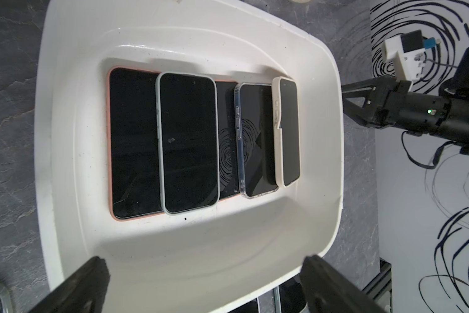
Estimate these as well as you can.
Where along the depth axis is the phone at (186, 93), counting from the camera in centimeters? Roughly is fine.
23
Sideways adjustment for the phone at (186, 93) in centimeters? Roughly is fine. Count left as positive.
2
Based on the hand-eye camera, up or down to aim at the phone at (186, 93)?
up
